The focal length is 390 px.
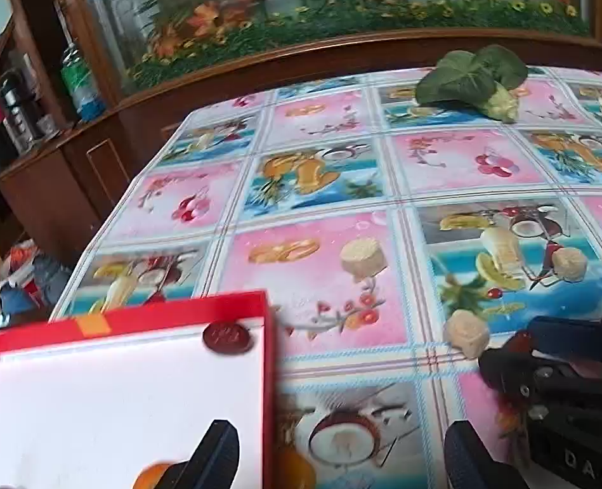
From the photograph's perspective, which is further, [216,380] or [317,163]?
[317,163]

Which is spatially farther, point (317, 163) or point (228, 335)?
point (317, 163)

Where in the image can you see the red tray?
(263,403)

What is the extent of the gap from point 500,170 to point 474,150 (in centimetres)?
4.5

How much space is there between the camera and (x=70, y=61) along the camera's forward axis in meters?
1.115

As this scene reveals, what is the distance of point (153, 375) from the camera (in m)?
0.212

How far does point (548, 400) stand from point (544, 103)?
484mm

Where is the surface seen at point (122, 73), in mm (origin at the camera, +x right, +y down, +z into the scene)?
(-674, -670, 1271)

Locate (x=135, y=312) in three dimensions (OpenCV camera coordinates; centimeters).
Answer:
(-10.3, 3.8, 22.6)

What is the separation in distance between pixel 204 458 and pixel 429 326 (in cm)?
15.3

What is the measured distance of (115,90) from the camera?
1.270 m

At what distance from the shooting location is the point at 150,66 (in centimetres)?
125.6

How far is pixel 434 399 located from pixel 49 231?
1704 millimetres

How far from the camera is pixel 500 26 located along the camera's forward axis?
3.550 feet

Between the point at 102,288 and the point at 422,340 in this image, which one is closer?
the point at 422,340

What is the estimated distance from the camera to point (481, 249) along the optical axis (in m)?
0.244

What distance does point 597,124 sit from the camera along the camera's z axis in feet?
1.249

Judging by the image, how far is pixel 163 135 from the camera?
135.6 cm
